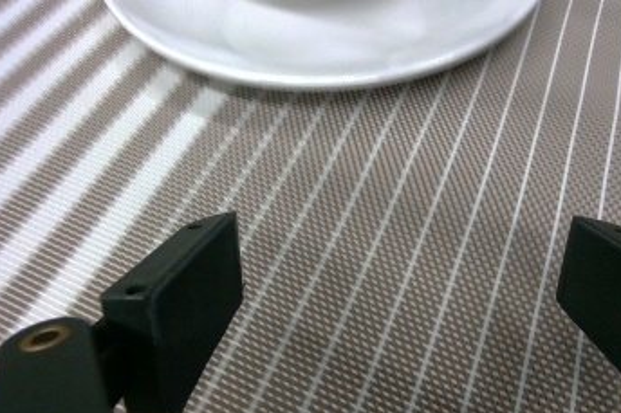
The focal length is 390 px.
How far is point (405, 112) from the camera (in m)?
0.147
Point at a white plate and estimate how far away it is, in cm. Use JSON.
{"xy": [275, 44], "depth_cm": 15.9}
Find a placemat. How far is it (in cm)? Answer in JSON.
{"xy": [405, 190], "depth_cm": 13.1}
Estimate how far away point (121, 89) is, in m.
0.155
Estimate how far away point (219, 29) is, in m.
0.164
